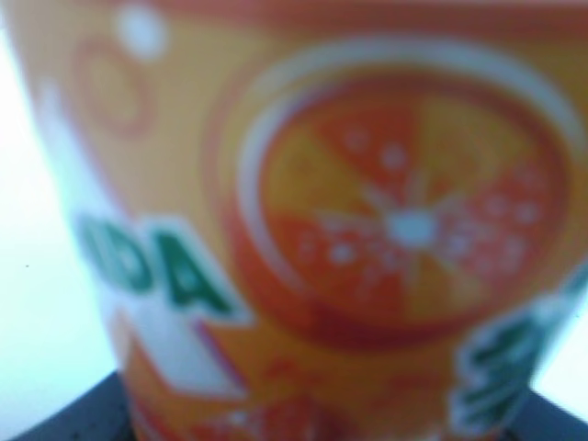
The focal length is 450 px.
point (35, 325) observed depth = 194 mm
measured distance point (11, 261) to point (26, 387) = 73 mm
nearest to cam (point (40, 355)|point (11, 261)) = point (40, 355)
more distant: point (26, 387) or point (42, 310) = point (42, 310)
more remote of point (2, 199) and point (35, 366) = point (2, 199)
